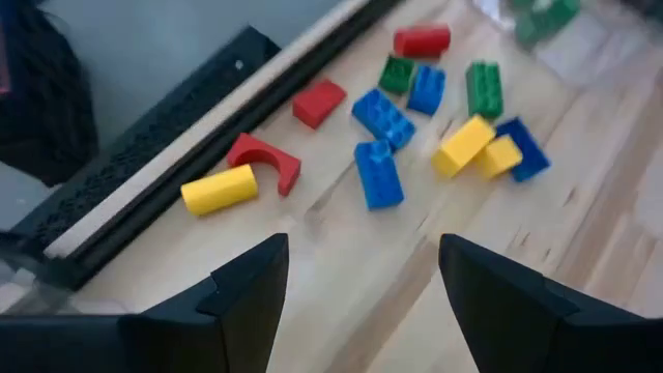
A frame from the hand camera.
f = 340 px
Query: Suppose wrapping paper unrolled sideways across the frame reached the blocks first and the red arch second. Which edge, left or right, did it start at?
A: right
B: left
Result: A
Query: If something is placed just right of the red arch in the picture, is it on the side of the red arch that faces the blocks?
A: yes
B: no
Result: A
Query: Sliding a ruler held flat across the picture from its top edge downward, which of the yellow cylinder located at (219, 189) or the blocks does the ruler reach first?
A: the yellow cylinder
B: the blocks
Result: B
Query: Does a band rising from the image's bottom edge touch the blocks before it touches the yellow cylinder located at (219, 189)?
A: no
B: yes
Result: A
